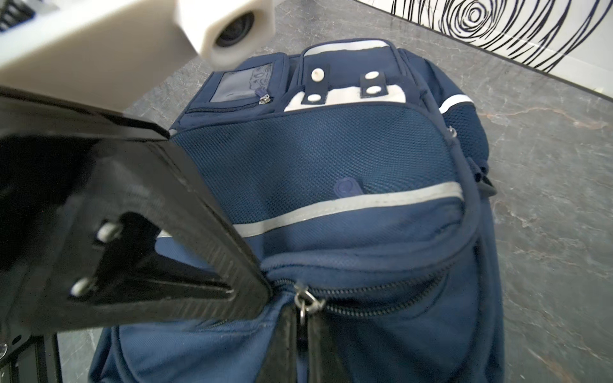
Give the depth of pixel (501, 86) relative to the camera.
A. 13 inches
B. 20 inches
A
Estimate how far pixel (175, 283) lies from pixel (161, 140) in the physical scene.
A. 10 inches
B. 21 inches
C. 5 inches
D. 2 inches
D
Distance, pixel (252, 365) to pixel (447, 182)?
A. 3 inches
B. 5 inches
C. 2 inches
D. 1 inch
B
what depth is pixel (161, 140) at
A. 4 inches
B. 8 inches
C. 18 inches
A
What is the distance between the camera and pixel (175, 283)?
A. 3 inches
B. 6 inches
A
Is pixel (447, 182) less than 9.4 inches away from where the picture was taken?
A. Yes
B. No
A
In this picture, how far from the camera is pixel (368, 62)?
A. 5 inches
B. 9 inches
B
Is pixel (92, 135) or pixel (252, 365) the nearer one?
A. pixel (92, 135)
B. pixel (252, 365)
A
